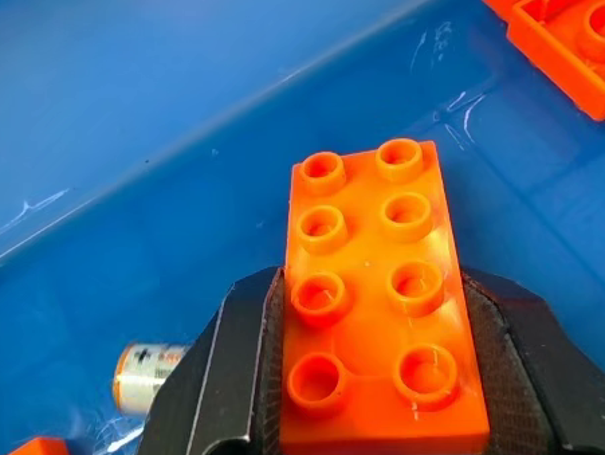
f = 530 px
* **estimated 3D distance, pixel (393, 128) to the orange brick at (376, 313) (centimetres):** 5.4
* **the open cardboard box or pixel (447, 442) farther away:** No open cardboard box in view.
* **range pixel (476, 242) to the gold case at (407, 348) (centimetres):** Not found.
